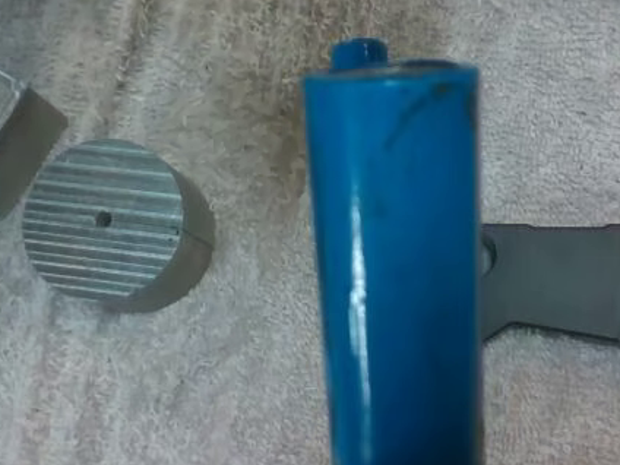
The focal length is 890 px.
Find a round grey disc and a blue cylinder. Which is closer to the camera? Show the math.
Round grey disc: pixel (120, 230), depth ≈ 26.1 cm
Blue cylinder: pixel (392, 145), depth ≈ 7.4 cm
Compare the depths: 7.4 < 26.1
Answer: blue cylinder
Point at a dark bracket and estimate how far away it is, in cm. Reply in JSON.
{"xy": [562, 278], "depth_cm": 25.8}
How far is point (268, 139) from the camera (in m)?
0.290
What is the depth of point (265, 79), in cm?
29.3
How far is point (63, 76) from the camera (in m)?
0.302
